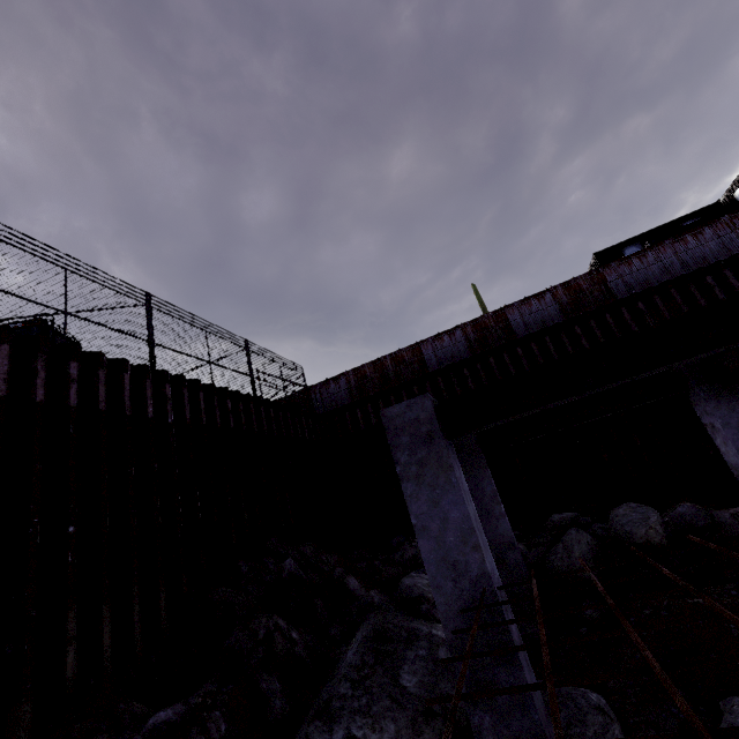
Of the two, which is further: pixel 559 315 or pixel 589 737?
pixel 559 315

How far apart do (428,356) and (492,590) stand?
547 inches

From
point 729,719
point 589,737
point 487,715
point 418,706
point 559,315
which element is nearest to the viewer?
point 487,715

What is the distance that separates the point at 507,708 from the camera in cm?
323

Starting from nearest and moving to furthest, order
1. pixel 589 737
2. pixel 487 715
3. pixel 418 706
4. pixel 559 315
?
1. pixel 487 715
2. pixel 589 737
3. pixel 418 706
4. pixel 559 315

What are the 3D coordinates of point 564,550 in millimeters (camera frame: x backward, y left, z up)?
(-8094, -4262, -3958)

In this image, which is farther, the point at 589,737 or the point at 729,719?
the point at 589,737

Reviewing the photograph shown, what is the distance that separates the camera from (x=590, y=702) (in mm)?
4867

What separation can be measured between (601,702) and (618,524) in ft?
13.4

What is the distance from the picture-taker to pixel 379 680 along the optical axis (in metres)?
5.73

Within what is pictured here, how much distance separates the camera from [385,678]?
5.79 m

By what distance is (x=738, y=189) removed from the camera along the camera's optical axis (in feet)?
57.1

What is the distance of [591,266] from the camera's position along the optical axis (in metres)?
21.2

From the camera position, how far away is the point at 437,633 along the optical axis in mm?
6914

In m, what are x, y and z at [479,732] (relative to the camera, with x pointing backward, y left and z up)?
(-3.26, -0.97, -3.21)

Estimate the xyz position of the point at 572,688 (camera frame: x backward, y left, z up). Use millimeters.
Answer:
(-5113, -2804, -4418)

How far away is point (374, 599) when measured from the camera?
26.2 ft

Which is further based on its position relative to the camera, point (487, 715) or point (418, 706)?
point (418, 706)

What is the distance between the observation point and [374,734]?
195 inches

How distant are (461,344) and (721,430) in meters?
10.1

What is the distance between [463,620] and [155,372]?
798cm

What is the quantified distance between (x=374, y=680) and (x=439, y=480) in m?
4.13

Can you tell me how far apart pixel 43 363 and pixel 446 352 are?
13851 mm
